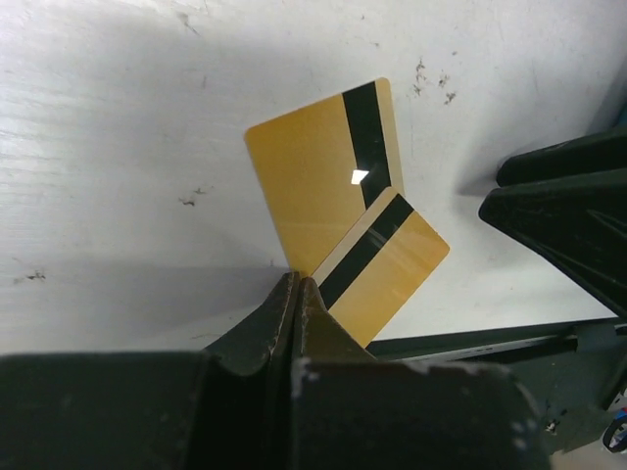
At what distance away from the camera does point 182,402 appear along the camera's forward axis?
0.105 feet

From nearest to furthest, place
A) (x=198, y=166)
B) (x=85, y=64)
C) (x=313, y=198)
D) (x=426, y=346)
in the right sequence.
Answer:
(x=85, y=64) → (x=198, y=166) → (x=313, y=198) → (x=426, y=346)

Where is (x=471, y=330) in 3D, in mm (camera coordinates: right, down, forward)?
(92, 52, 220)

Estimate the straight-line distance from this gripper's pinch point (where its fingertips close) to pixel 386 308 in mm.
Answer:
53

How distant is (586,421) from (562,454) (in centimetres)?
4.7

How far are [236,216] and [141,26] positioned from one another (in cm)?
6.0

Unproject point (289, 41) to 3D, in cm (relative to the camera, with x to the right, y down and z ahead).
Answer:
(-0.6, -5.8, 11.3)

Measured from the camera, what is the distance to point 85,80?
3.83 inches

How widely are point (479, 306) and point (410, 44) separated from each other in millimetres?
146

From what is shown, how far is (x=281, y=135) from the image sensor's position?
0.12 meters

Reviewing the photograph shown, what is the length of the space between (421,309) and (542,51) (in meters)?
0.12

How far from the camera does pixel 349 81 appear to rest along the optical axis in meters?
0.13

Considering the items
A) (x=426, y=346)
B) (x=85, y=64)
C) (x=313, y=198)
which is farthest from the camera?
(x=426, y=346)

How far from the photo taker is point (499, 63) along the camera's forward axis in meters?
0.15

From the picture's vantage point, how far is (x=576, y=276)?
13.9 cm

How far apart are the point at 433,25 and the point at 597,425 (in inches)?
17.09

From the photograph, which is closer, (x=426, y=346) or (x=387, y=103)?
(x=387, y=103)

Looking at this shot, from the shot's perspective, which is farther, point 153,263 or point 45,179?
point 153,263

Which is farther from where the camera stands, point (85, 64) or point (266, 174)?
point (266, 174)

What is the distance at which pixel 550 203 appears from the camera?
0.13m

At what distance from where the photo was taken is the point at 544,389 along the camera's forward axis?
29.4 cm

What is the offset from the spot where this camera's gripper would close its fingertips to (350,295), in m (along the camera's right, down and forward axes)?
(0.022, 0.007, 0.018)

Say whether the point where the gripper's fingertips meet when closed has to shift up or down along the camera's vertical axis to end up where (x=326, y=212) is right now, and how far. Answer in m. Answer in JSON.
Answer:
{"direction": "up", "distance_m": 0.027}

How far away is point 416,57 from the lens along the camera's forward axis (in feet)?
0.43

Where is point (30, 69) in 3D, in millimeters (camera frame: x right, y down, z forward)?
(-68, -41, 92)

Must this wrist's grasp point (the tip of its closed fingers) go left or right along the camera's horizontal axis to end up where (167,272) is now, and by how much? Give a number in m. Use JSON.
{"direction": "left", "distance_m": 0.044}

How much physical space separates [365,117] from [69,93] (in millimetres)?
89
